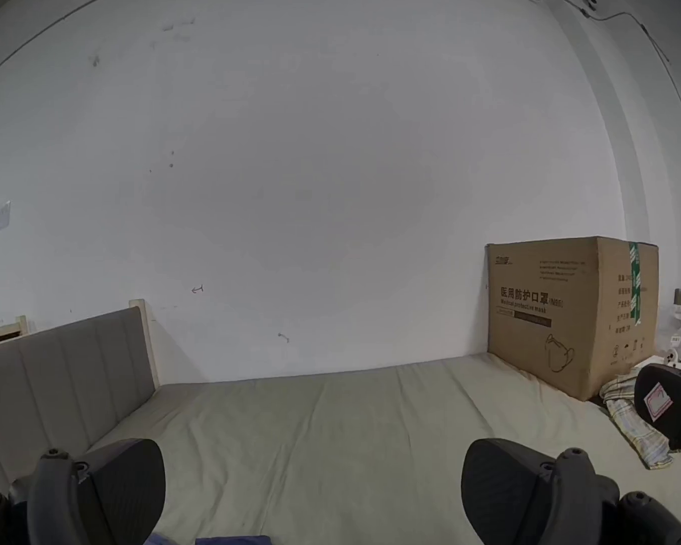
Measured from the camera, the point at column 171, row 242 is 1034 mm away.
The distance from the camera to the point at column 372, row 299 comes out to 1146 mm.
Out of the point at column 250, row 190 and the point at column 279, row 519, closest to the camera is the point at column 279, row 519.
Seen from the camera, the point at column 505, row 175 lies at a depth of 1197 mm.
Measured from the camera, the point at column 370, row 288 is 1144 mm away.
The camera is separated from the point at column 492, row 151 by 1185 mm.
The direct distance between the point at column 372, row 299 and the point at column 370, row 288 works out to 47 mm.
